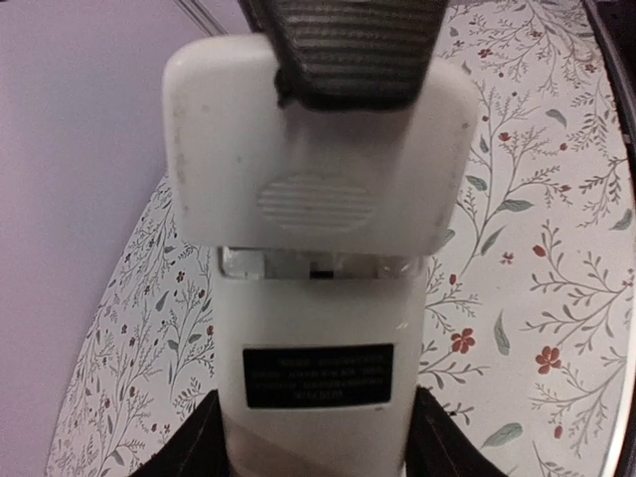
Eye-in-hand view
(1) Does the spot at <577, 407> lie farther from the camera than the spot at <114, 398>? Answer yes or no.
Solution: no
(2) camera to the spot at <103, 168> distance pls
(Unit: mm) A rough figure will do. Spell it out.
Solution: five hundred thirty-six millimetres
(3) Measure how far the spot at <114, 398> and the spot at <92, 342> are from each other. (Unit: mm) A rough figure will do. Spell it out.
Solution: one hundred fifty-two millimetres
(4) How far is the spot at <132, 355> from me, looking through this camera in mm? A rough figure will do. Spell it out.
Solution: four hundred four millimetres
